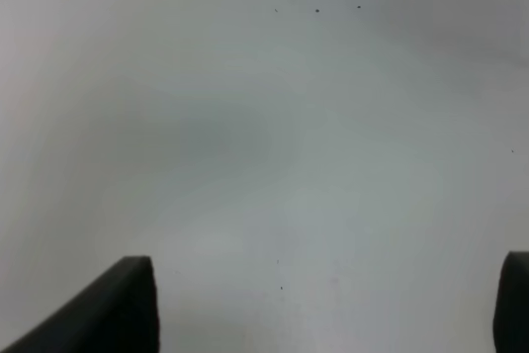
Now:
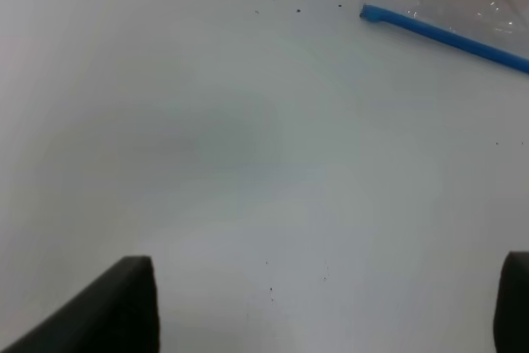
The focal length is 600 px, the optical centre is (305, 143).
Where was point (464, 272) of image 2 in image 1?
[476, 279]
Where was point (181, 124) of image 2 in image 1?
[192, 119]
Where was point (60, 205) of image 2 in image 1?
[68, 198]
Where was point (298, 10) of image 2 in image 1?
[316, 10]
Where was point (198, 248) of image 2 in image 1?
[206, 247]
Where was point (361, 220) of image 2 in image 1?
[372, 222]
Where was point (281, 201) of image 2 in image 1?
[291, 201]
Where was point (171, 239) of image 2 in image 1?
[179, 237]
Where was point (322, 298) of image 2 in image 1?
[331, 301]
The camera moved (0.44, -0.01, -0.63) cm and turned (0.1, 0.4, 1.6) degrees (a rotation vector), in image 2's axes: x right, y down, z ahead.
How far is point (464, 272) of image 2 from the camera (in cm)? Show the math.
In image 1: (476, 279)
Lens distortion: small
Corrected for the turn = (476, 279) rotated by (-0.1, -0.4, -1.6) degrees = (475, 275)
Disparity in x = 475 - 464 = 11 px
Pixels from centre = 475 - 305 = 170 px
Depth = (focal length * move right - pixels from centre * move ahead) / disparity = (600 * 0.44 - 170 * (-0.63)) / 11 = (264 - (-107.1)) / 11 = 371.1 / 11 = 33.7 cm
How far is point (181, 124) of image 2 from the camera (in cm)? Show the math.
In image 1: (192, 119)
Lens distortion: small
Corrected for the turn = (192, 119) rotated by (-0.1, -0.4, -1.6) degrees = (187, 123)
Disparity in x = 187 - 181 = 6 px, too small to triangulate
Depth by eye: about 33.7 cm
